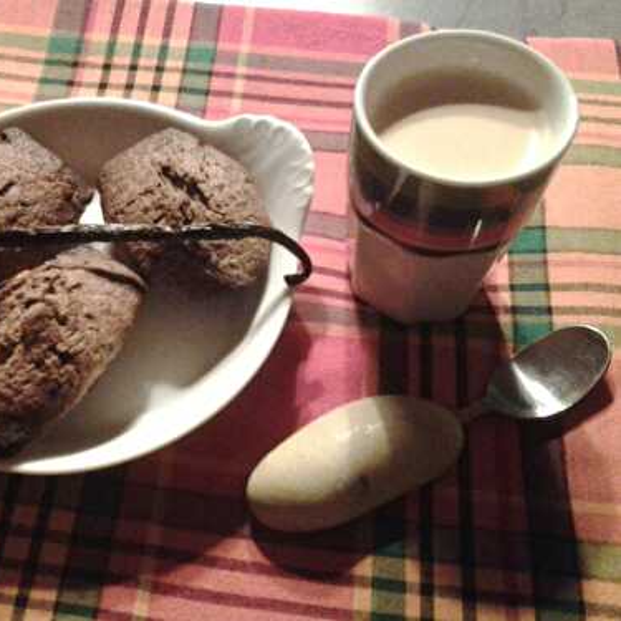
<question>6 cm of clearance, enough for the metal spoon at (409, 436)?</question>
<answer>yes</answer>
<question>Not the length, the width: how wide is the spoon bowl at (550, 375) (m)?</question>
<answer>0.024 m</answer>
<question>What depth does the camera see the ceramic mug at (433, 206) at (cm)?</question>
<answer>36.3 cm</answer>
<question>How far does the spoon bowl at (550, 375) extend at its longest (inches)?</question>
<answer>1.8 in</answer>
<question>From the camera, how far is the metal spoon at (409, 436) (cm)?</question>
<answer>39.4 cm</answer>
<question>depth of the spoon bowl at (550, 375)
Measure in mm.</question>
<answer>411 mm</answer>
